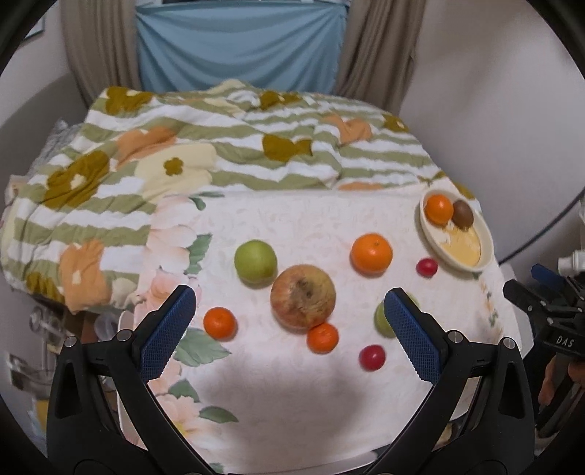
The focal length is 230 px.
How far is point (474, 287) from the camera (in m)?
0.300
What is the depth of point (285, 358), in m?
0.225
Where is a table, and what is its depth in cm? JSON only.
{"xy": [292, 383], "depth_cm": 20.7}
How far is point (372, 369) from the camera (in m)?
0.209
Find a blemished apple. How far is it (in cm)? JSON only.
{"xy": [303, 296], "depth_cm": 21.7}
